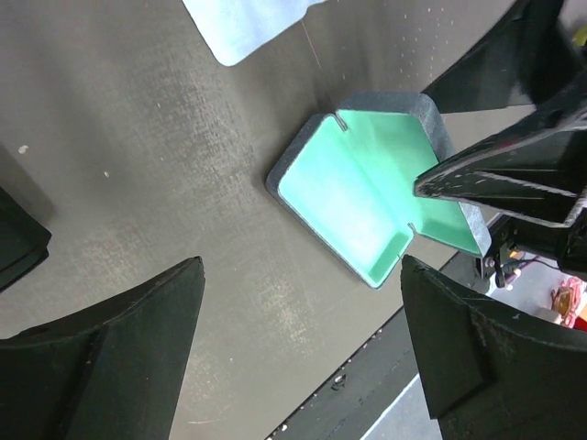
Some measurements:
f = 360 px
| viewer distance to the spot at (287, 418) (inches) | 12.7 |
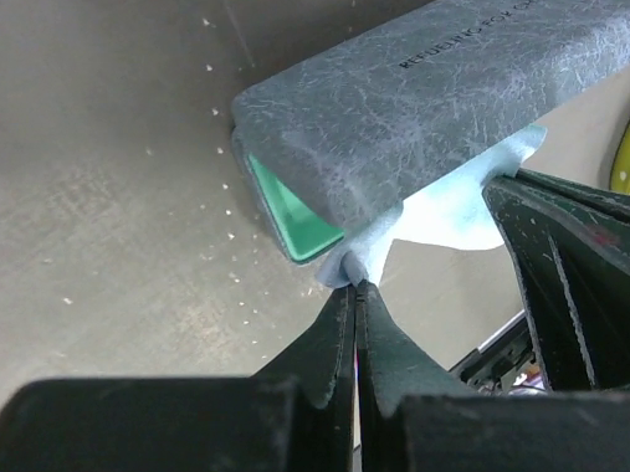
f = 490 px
| viewer distance to the spot at (430, 306) (inches) | 12.6 |
